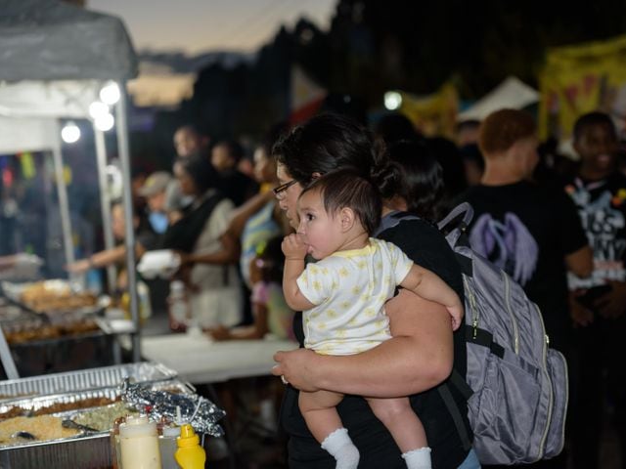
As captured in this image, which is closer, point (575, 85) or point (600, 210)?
point (600, 210)

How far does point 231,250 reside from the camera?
616 cm

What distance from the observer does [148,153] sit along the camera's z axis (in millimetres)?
50262

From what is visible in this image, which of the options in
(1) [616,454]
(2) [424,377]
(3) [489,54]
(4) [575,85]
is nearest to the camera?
(2) [424,377]

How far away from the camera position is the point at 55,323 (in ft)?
16.4

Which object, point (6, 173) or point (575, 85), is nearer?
point (6, 173)

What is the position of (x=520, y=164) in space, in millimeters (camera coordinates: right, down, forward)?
(974, -328, 3969)

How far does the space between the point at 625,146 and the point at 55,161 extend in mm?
4885

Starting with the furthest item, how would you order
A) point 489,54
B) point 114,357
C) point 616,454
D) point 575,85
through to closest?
point 489,54
point 575,85
point 616,454
point 114,357

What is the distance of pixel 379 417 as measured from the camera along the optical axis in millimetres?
2212

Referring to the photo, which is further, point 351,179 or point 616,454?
point 616,454

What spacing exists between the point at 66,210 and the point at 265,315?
3309mm

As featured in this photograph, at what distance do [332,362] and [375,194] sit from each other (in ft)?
1.43

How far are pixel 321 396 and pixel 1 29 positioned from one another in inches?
91.8

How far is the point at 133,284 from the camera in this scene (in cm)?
481

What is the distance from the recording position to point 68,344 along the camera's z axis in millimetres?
4471

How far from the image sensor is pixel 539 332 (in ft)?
8.35

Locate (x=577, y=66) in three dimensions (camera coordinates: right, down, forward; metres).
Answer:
(3.56, -2.26, 11.40)

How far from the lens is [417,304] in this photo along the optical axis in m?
2.13

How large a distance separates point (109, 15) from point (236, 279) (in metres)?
2.79

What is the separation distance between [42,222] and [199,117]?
203 feet

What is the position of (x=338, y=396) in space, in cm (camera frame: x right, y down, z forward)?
(7, 42, 222)

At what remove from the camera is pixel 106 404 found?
312cm
